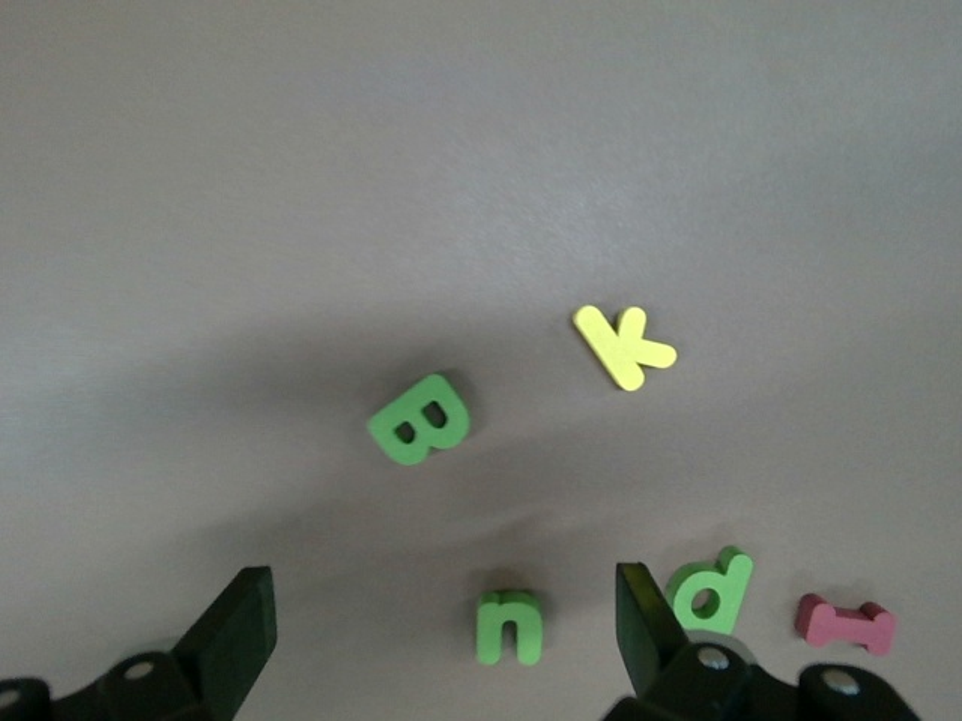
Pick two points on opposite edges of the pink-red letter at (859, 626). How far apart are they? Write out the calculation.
Physical size ≈ 3.6 cm
Edges: (795, 617), (895, 632)
Size in pixels = √((895 − 795)² + (632 − 617)²) = 101 px
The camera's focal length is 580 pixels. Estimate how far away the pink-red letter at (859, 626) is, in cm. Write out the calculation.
Distance = focal length × physical size ÷ size in pixels = 580 × 3.6 ÷ 101 = 20.7 cm
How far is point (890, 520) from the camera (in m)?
0.21
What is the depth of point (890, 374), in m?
0.21
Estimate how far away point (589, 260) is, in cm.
20.1
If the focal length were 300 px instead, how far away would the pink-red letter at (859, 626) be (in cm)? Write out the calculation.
Distance = focal length × physical size ÷ size in pixels = 300 × 3.6 ÷ 101 = 10.7 cm
